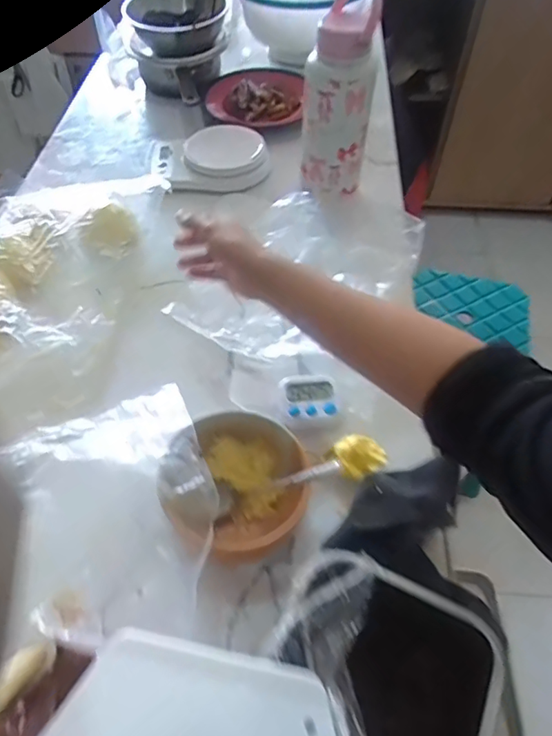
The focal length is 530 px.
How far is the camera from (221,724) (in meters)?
0.316

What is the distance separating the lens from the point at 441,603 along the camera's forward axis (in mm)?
360

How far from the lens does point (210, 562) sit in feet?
1.515

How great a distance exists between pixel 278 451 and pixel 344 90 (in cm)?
45.0

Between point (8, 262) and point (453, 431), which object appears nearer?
point (453, 431)

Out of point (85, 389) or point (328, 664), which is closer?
point (328, 664)

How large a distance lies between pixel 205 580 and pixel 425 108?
1689 millimetres

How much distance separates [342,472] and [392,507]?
6.5 cm

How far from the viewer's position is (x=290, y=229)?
0.708 meters

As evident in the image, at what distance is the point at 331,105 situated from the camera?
666mm

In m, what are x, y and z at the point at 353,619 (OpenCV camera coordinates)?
(0.051, 0.167, 0.354)

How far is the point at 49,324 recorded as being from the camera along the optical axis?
60.5cm

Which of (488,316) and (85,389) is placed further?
(488,316)

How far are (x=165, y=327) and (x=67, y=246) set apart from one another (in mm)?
170

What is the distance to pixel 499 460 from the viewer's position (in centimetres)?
32.8

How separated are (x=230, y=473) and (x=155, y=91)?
0.805 meters

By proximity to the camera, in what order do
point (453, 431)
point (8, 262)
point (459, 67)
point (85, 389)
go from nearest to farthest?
point (453, 431) → point (85, 389) → point (8, 262) → point (459, 67)

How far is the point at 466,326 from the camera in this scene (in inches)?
46.43

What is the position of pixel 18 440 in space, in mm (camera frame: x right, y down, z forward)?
(-258, 72, 521)

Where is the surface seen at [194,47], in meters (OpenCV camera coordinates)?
(-0.148, -0.581, 0.961)

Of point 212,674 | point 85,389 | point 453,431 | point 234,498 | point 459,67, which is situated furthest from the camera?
point 459,67

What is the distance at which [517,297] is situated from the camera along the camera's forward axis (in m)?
1.186

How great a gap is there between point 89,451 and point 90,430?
0.040 metres
